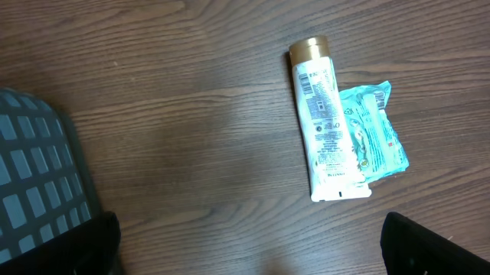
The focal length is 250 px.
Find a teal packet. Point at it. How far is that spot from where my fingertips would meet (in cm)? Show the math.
Where the fingertips would meet: at (243, 226), depth ≈ 9.5 cm
Teal packet: at (378, 148), depth ≈ 31.8 cm
Forward = object depth - fingertip depth = 31.8 - 9.5 = 22.3 cm
Right of the fingertips ≈ 17.1 cm
Down from the fingertips ≈ -2.0 cm
Total distance = sqrt(forward^2 + right^2 + down^2) = sqrt(22.3^2 + 17.1^2 + (-2.0)^2) = 28.2 cm
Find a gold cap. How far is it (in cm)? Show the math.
Pixel: (308, 49)
Edge pixels: (290, 55), (327, 43)
Size in the image = sqrt((327 - 290)^2 + (55 - 43)^2) = 39 px
True size ≈ 4.6 cm
Depth = focal length * true size / size in the image = 250 * 4.6 / 39 = 29.5 cm
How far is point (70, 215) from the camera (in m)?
0.257
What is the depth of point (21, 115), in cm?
23.0
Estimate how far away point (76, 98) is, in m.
0.333
